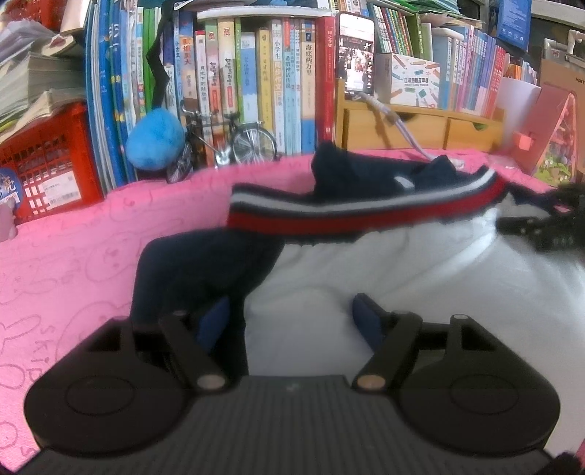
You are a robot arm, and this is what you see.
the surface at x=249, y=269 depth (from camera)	0.156 m
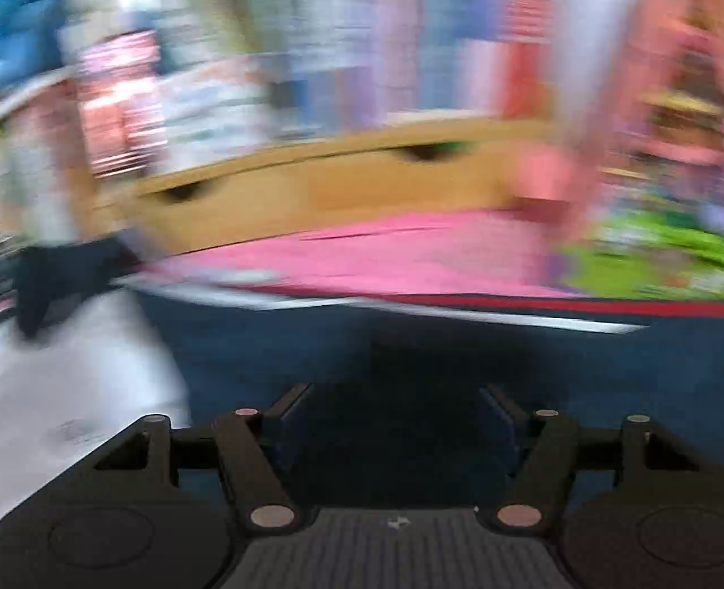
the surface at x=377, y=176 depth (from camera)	0.368 m
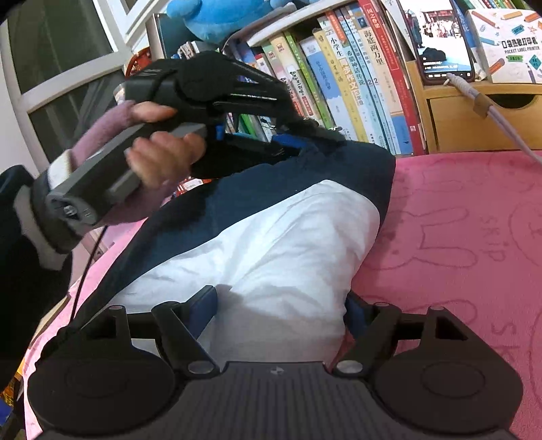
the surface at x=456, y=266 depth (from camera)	0.137 m
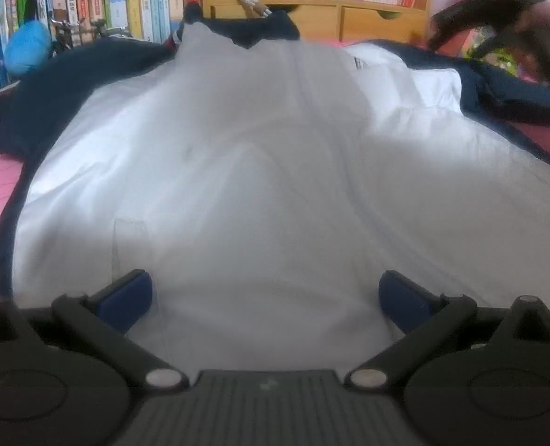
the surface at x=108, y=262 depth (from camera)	0.151 m
